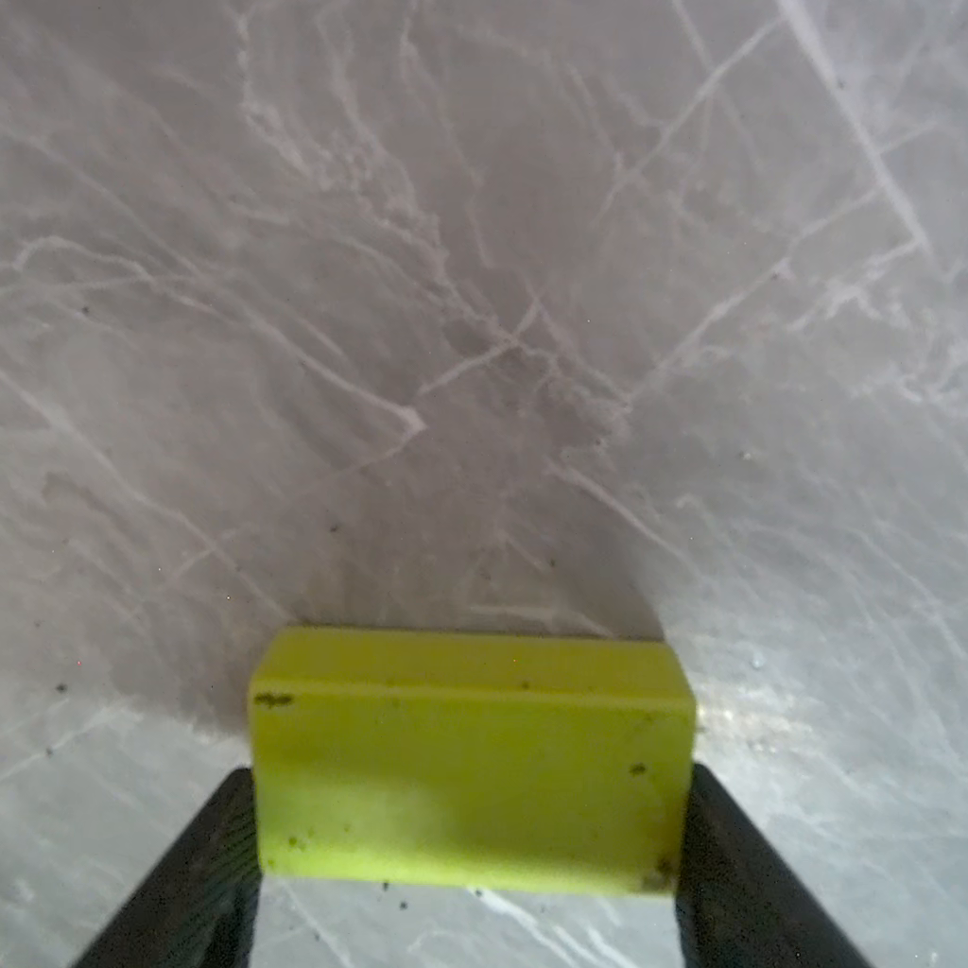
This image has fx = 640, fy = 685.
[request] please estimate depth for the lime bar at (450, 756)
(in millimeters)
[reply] approximately 86 mm
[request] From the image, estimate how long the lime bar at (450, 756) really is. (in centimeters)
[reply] approximately 5.9 cm
